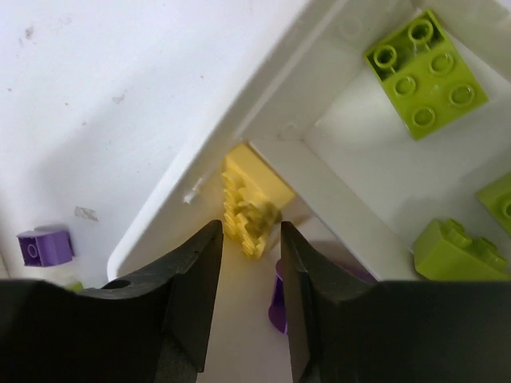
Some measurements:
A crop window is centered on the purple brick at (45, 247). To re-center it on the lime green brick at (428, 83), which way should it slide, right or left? right
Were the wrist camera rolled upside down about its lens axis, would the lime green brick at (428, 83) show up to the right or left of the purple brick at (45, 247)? left
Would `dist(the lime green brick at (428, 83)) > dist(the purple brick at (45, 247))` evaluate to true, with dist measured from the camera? no
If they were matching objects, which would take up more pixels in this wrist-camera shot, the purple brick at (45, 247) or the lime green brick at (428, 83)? the lime green brick
